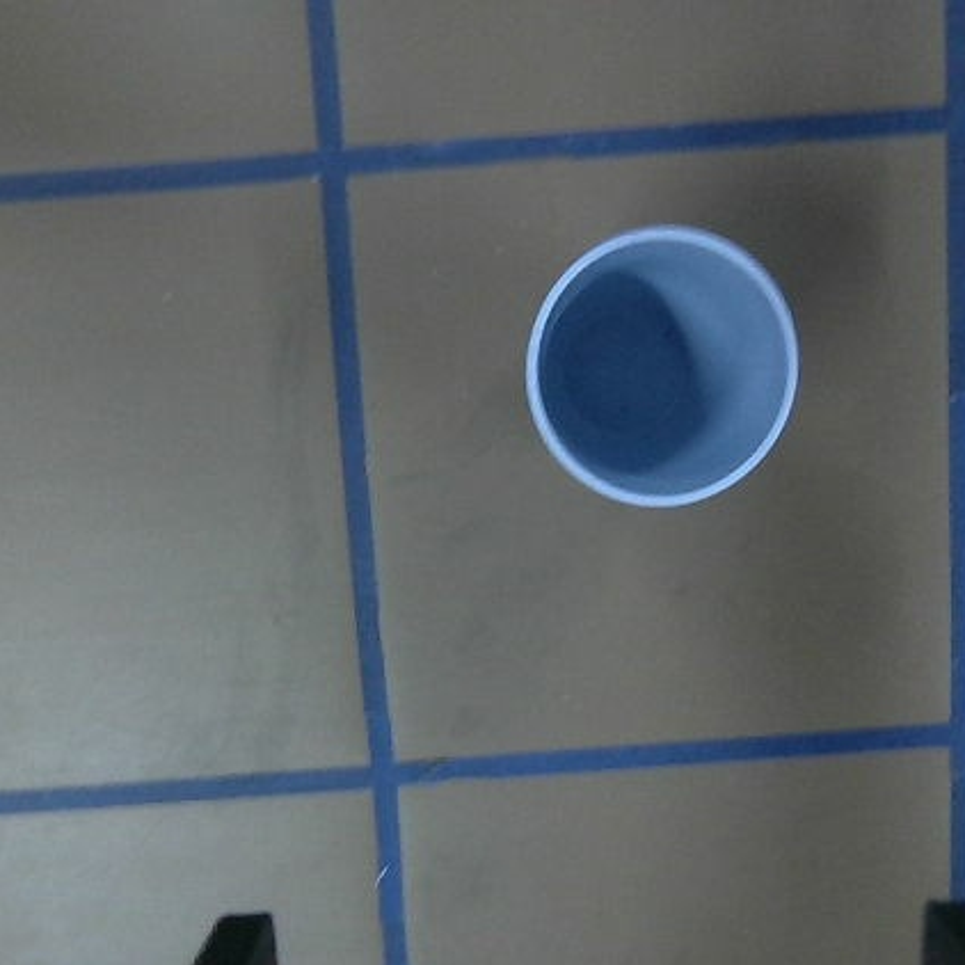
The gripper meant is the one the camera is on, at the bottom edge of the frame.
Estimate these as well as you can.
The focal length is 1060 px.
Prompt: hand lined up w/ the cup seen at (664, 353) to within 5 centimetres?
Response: No.

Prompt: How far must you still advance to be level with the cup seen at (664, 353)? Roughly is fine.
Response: 25 centimetres or so.

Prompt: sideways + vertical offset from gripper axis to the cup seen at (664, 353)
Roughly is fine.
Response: Shift 4 centimetres to the right and 10 centimetres up.

